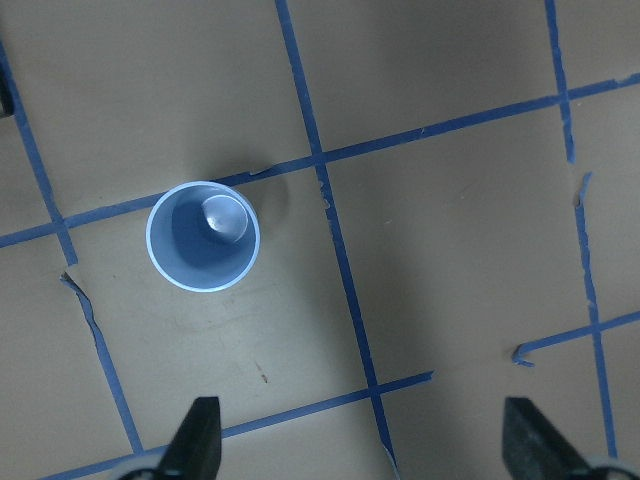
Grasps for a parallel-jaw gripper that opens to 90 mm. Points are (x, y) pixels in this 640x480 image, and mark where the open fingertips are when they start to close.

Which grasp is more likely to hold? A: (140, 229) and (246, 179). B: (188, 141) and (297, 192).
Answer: A

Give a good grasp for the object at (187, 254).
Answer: [[164, 190], [250, 272]]

